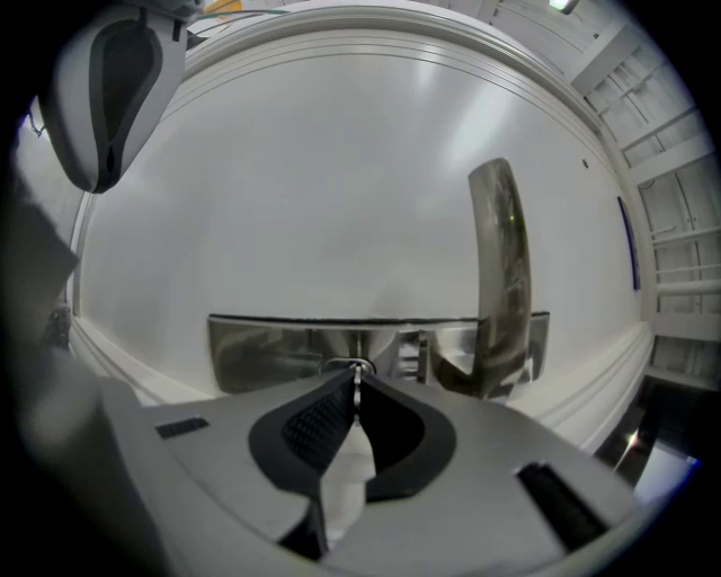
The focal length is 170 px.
What distance is the lock plate at pixel 266,348 from the camera at?
1: 11.4 centimeters 2: 22.1 centimeters
1

Which would the camera see as farther away: the lever handle at pixel 500,272 or the point at 328,273?
1: the point at 328,273 2: the lever handle at pixel 500,272
1

distance from camera to the point at 265,290?
1: 3.7 centimeters 2: 6.7 centimeters 3: 12.2 centimeters
3

Say the depth of the point at 366,143.
1: 12.0 centimeters 2: 4.6 centimeters 3: 2.9 centimeters 4: 7.5 centimeters
1

Distance, the lever handle at pixel 500,272 to the lock plate at pixel 266,348?
1: 55.8 centimeters 2: 14.9 centimeters 3: 35.9 centimeters 4: 23.2 centimeters
2

Distance from the point at 265,290 to the point at 327,178?
1: 5.5 centimeters 2: 3.0 centimeters 3: 10.1 centimeters
3

Along the viewing direction, how far away is the point at 382,153?
1: 22.7 centimeters 2: 12.0 centimeters
2

Distance from camera to the point at 327,178: does it exceed 6 centimeters?
1: No 2: Yes
2

